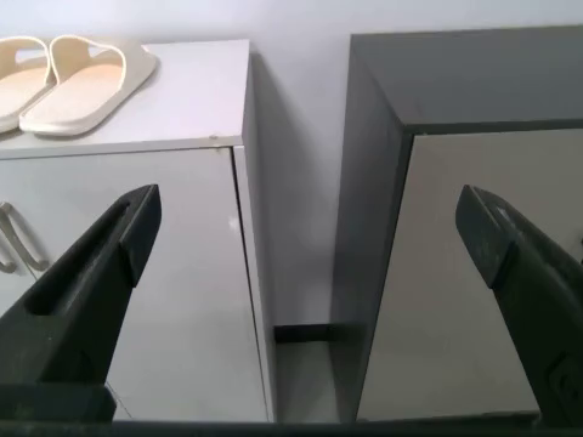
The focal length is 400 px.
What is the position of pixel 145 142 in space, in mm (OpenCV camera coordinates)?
(-142, -73, 383)

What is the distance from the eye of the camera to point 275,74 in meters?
0.623

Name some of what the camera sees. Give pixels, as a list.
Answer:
- white cabinet [190, 243]
- cream slippers [50, 83]

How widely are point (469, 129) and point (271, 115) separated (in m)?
0.357

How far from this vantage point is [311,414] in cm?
93.7

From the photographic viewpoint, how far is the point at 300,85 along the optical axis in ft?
2.098

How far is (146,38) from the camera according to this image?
1.866 feet

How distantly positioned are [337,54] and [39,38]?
42.9 centimetres

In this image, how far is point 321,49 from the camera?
23.97 inches

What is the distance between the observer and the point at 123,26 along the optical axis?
55.4cm

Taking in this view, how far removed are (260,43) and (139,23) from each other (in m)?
0.174

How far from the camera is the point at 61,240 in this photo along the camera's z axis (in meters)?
0.442

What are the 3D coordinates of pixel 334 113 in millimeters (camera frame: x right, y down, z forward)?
(72, -177, 673)

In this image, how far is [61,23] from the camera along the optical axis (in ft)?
1.776
